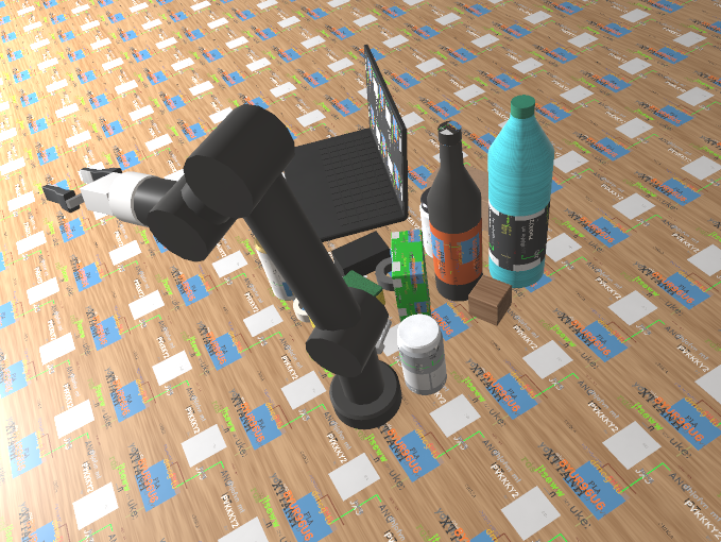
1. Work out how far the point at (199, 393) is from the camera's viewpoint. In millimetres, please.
Approximately 937 mm.
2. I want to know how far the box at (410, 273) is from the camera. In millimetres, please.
Approximately 812 mm.
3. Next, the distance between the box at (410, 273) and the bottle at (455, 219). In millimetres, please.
Approximately 104 mm.
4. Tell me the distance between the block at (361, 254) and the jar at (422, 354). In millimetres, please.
Approximately 282 mm.
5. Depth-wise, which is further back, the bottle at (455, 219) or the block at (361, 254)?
The block.
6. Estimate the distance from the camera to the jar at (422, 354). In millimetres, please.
Approximately 796 mm.
